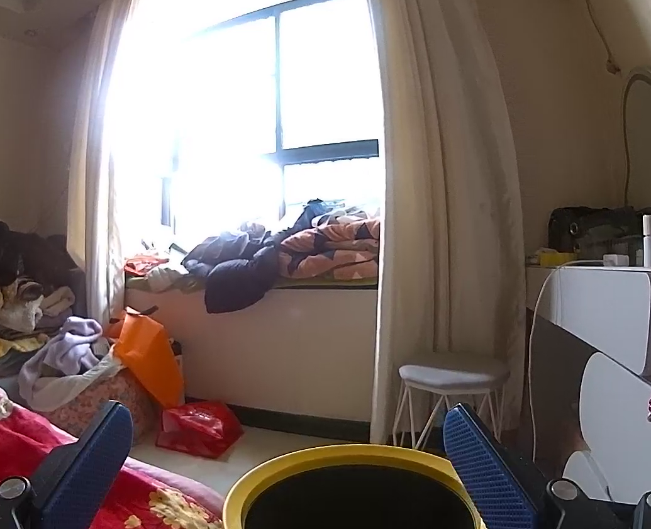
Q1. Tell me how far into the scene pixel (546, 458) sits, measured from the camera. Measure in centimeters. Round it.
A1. 116 centimeters or so.

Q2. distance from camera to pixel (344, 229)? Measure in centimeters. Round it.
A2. I'd say 155 centimeters.

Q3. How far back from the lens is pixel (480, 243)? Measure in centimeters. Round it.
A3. 126 centimeters.

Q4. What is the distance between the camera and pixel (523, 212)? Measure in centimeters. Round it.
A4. I'd say 128 centimeters.

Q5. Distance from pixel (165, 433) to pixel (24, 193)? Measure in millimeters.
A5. Around 2132 millimeters.

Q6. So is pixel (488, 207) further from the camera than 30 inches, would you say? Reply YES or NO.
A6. YES.

